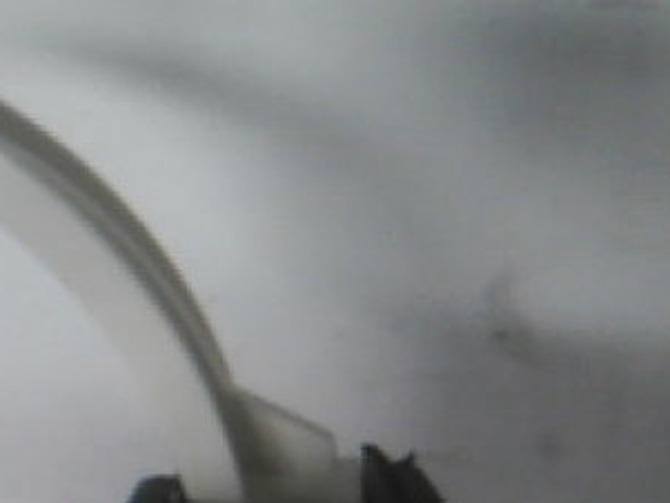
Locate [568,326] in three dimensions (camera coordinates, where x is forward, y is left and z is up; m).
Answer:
(0.188, -0.039, -0.013)

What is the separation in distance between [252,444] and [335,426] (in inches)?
3.40

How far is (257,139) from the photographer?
188 mm

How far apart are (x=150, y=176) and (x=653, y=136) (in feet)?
0.277

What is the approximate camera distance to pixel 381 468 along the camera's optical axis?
4.44 inches

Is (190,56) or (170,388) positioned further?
(190,56)

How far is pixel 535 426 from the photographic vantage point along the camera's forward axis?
7.51 inches

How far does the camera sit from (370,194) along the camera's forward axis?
0.188 meters

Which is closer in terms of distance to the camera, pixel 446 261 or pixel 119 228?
pixel 119 228

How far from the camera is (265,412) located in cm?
10.9

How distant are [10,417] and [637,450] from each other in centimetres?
11.1

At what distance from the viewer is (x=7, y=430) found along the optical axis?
198 mm

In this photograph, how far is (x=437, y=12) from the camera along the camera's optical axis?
18.4 cm

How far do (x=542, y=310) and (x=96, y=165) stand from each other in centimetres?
8.1

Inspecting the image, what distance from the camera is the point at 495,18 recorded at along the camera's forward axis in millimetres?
183

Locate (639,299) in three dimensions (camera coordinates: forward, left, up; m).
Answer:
(0.187, -0.051, -0.008)

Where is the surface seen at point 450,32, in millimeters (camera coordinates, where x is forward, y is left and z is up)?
(184, -19, 36)

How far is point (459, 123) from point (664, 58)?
34mm

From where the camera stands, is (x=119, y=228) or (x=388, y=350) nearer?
(x=119, y=228)

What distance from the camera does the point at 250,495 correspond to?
108mm
